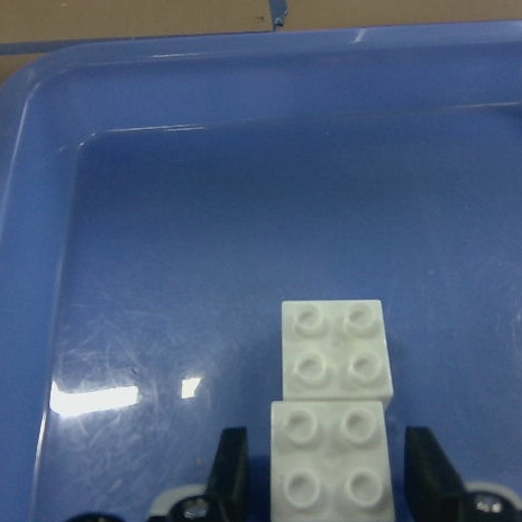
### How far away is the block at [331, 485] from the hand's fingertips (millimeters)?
Approximately 22 millimetres

